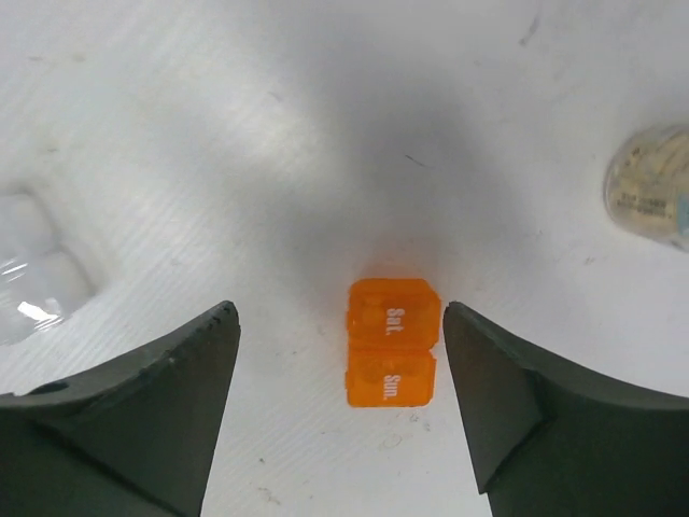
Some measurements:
Query: The orange two-cell box near (393, 317) — how wide is it in reality?
Result: Around 3.7 centimetres across.
Query: how long is the orange two-cell box near (393, 317) actually, not in the image
Result: I'd guess 5.6 centimetres.
Query: Depth estimate for the orange two-cell box near (393, 317), please.
Result: Looks like 17.7 centimetres.
